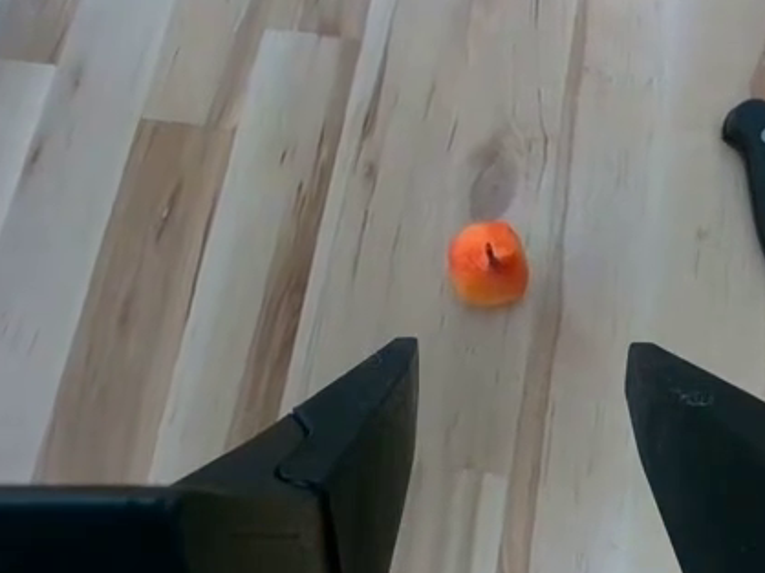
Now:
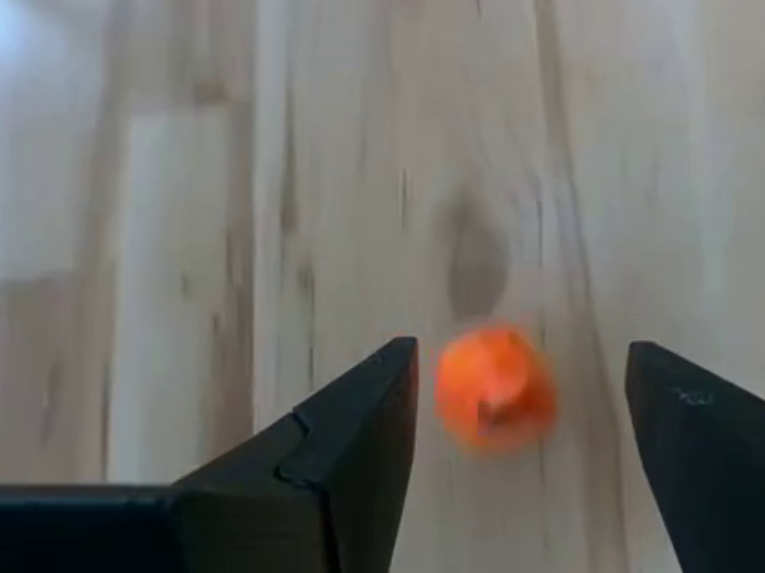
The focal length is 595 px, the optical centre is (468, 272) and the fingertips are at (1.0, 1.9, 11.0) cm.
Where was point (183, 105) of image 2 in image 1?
[308, 31]
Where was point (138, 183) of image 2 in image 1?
[263, 77]
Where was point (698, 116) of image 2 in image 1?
[665, 123]
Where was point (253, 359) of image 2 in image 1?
[322, 214]
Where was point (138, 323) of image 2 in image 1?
[244, 173]
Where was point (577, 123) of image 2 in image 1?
[584, 109]
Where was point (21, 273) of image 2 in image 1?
[164, 118]
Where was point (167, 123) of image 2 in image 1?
[293, 41]
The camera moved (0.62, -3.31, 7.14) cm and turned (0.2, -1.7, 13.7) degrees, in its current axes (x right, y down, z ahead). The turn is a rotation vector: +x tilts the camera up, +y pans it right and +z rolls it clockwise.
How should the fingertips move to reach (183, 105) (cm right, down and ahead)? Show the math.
In image 1: (308, 31)
Lens distortion: small
Corrected for the turn = (308, 31) rotated by (-0.2, 1.7, -13.7) degrees = (275, 78)
Disparity in x = 275 - 183 = 92 px
Pixels from centre = 275 - 468 = -193 px
Depth = (focal length * move right - pixels from centre * move ahead) / disparity = (595 * 0.62 - (-193) * 7.14) / 92 = (368.9 - (-1378.02)) / 92 = 1746.92 / 92 = 19.0 cm
Right of the camera = (x - centre x) * depth / focal length = (183 - 468) * 19.0 / 595 = -9.1 cm
Down from the camera = (y - centre y) * depth / focal length = (105 - 272) * 19.0 / 595 = -5.3 cm
From the fingertips = (right, down, depth) - fingertips = (-9.1, -5.3, 19.0) - (1.0, 1.9, 11.0) = (-10.1, -7.2, 8.0) cm
Between the fingers? no
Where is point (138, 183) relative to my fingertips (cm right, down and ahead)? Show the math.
In image 1: (263, 77)
Lens distortion: small
Corrected for the turn = (263, 77) rotated by (-0.2, 1.7, -13.7) degrees = (243, 133)
Disparity in x = 243 - 138 = 105 px
Pixels from centre = 243 - 468 = -225 px
Depth = (focal length * move right - pixels from centre * move ahead) / disparity = (595 * 0.62 - (-225) * 7.14) / 105 = (368.9 - (-1606.5)) / 105 = 1975.4 / 105 = 18.8 cm
Right of the camera = (x - centre x) * depth / focal length = (138 - 468) * 18.8 / 595 = -10.4 cm
Down from the camera = (y - centre y) * depth / focal length = (183 - 272) * 18.8 / 595 = -2.8 cm
From the fingertips = (right, down, depth) - fingertips = (-10.4, -2.8, 18.8) - (1.0, 1.9, 11.0) = (-11.4, -4.7, 7.8) cm
Between the fingers? no
